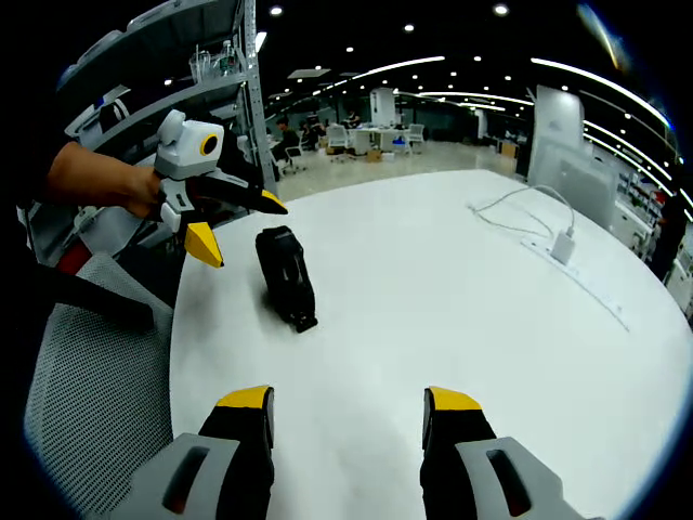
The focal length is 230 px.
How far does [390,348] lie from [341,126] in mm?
4379

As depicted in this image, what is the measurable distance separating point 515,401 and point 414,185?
591mm

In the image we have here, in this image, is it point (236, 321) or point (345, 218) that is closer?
point (236, 321)

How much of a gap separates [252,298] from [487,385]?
0.282 meters

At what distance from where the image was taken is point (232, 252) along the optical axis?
375 mm

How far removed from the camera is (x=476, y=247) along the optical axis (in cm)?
33.5

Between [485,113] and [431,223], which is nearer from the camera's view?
[431,223]

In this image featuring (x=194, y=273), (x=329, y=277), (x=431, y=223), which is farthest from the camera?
(x=431, y=223)

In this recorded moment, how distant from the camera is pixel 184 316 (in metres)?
0.257

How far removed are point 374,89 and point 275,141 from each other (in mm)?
2867

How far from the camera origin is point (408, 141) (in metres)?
4.007

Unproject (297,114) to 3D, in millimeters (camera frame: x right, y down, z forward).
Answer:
(-1246, -3885, 4399)

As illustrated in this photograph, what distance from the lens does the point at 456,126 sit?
442.8cm

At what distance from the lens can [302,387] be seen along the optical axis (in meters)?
0.182

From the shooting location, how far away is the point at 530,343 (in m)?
0.186

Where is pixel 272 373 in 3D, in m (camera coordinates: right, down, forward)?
(-0.072, 0.091, 0.194)

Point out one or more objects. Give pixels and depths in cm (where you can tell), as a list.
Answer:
- mesh chair (99, 400)
- tape measure (287, 271): 21.7 cm

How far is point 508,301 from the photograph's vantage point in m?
0.238
